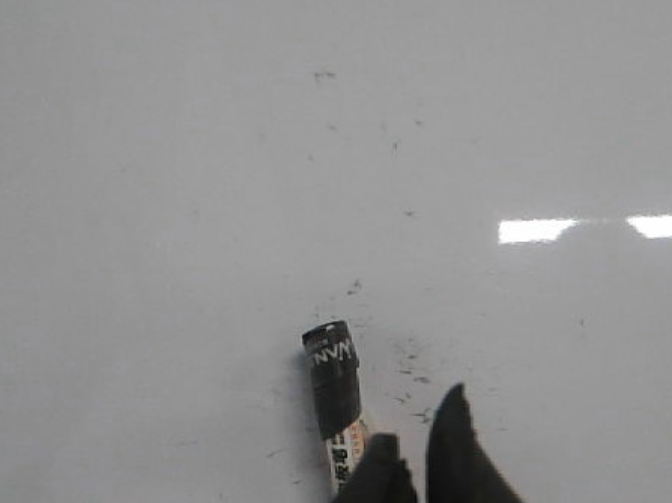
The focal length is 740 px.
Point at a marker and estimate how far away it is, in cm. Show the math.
Pixel: (329, 349)
Edges: (315, 410), (360, 402)
Size in pixels = sqrt((360 - 315)^2 + (410 - 402)^2) = 46 px
Real size ≈ 1.8 cm
Distance = focal length * real size / size in pixels = 740 * 1.8 / 46 = 29.0 cm
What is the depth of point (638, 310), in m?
0.325
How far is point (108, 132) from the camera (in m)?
0.320
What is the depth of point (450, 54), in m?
0.317
